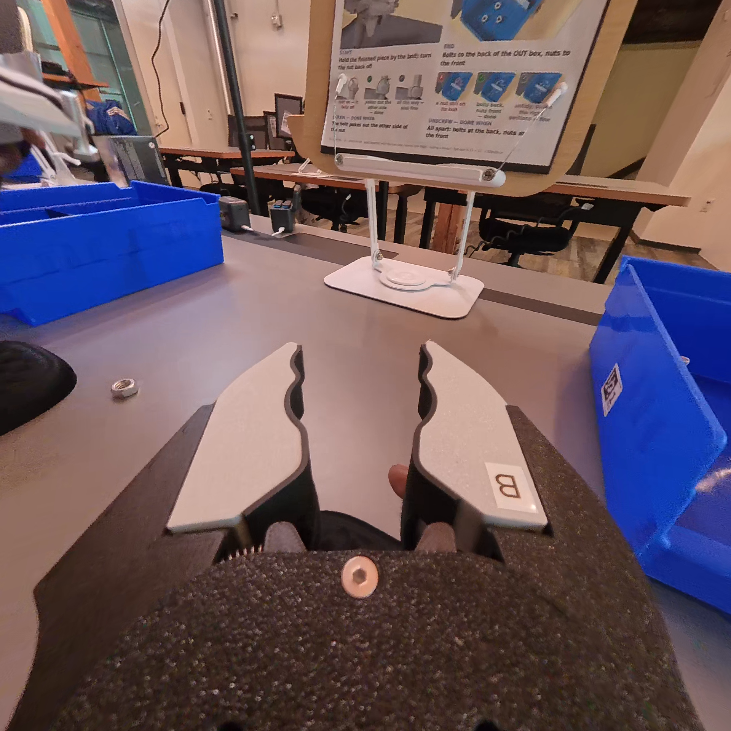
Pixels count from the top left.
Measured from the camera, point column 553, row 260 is 299.8 cm away.
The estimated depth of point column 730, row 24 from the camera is 304.7 cm.
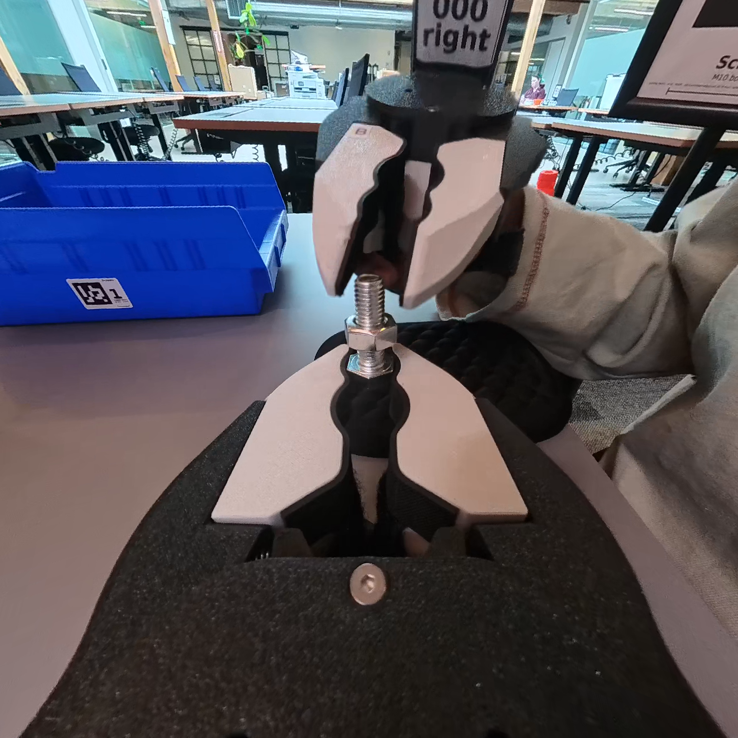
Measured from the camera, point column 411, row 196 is 16.0 cm away.
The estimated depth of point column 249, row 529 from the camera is 6.2 cm.
